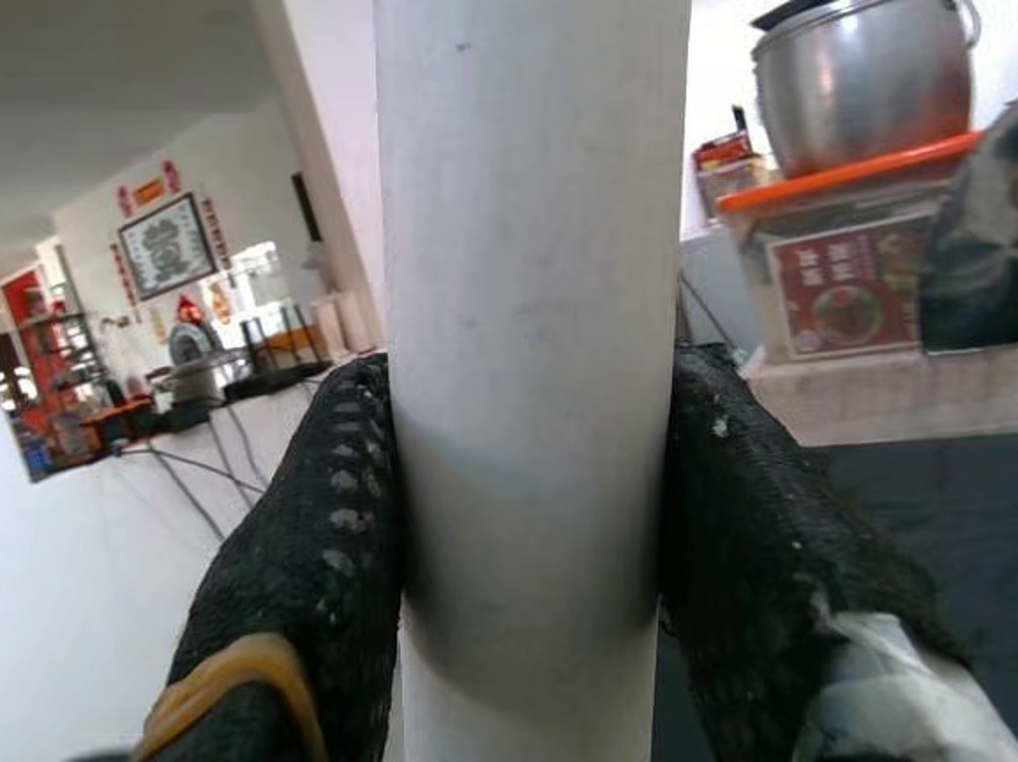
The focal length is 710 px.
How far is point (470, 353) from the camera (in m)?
0.069
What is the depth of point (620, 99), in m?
0.065
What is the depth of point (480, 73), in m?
0.064
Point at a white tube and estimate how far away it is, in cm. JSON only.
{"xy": [533, 30], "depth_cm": 6.2}
